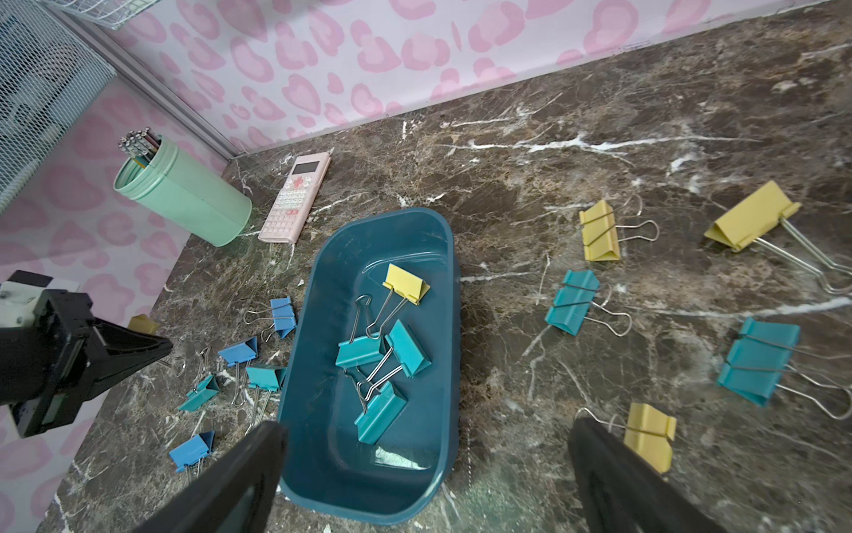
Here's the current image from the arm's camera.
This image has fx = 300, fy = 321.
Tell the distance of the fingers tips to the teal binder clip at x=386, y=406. about 20.2 cm
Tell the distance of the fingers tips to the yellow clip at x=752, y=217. about 30.0 cm
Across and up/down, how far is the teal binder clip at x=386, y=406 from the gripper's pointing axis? 3.6 cm left, 14.7 cm down
